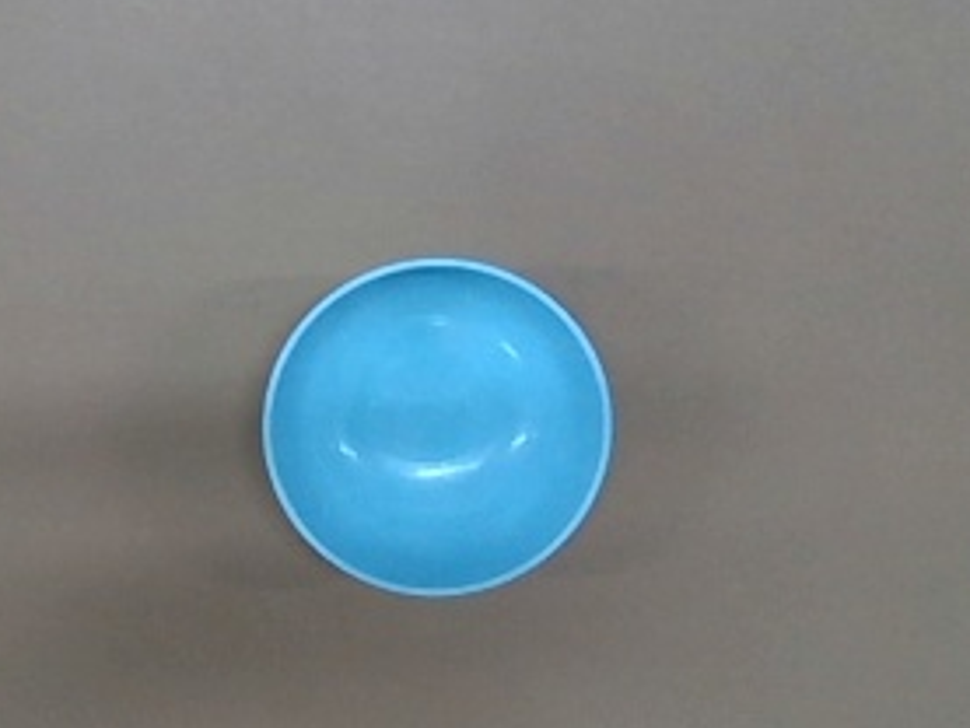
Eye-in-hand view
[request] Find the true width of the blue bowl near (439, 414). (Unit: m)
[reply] 0.136 m
